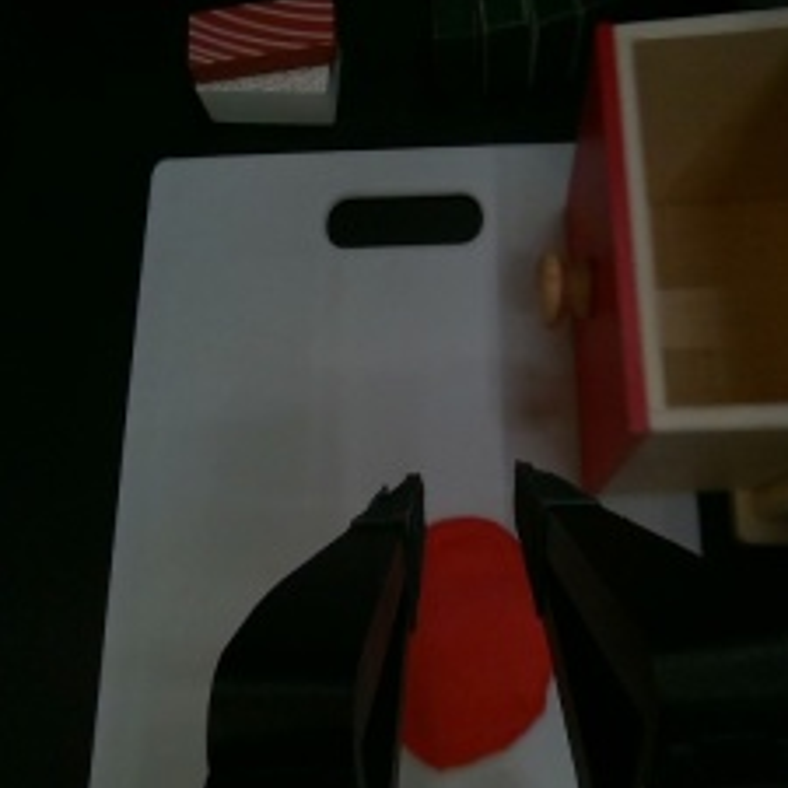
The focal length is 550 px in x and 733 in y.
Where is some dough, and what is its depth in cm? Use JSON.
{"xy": [481, 674], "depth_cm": 23.9}
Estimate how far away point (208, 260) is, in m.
0.296
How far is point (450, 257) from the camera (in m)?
0.289
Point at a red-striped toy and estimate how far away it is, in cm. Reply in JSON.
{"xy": [267, 33], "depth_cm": 29.4}
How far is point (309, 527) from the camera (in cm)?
26.4
